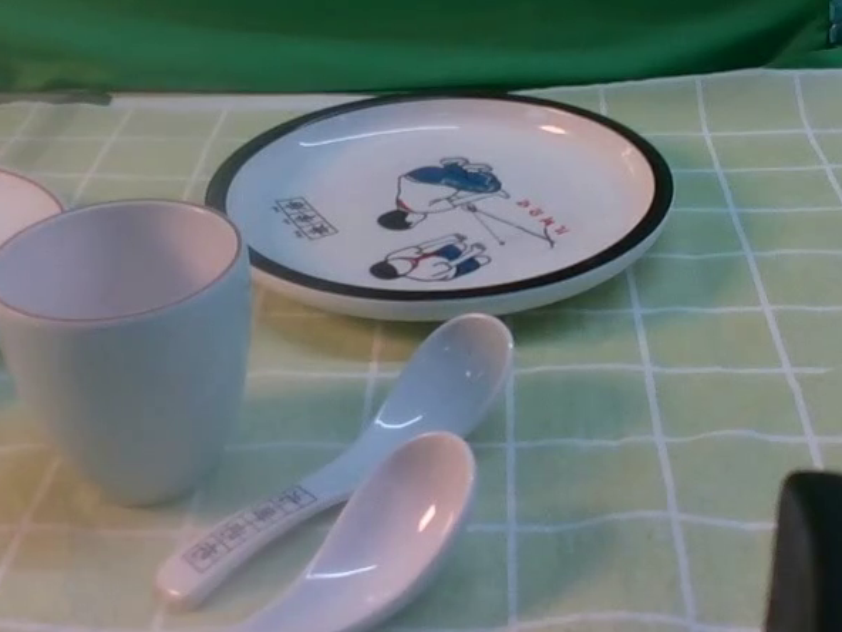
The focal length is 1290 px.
the cup at column 117, row 282 length estimate - 3.6 inches
the cup at column 117, row 282 width - 2.6 inches
